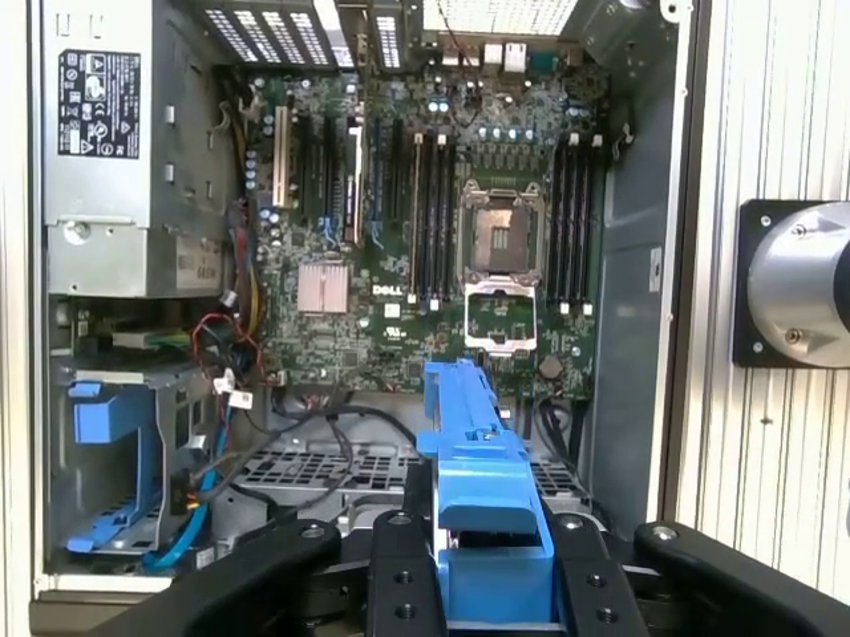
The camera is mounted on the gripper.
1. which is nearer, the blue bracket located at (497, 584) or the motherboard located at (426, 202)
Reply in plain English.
The closer one is the blue bracket.
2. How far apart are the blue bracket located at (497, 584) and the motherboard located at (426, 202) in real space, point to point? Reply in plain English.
Roughly 0.410 m.
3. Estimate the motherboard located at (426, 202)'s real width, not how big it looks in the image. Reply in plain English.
Maybe 0.314 m.
